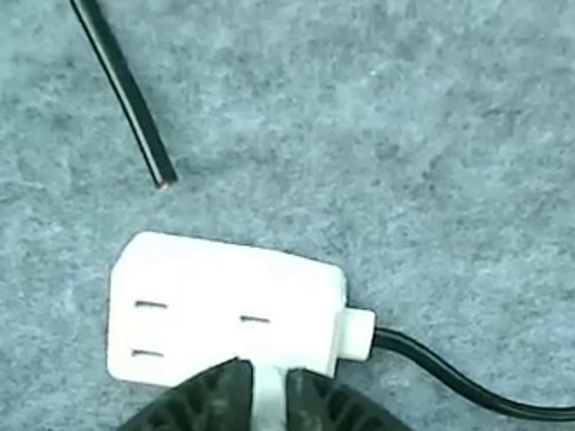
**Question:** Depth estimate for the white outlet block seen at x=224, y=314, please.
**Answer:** 16.3 cm

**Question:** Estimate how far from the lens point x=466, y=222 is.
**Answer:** 16.9 cm

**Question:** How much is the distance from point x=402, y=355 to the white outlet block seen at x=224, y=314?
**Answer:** 4.6 cm

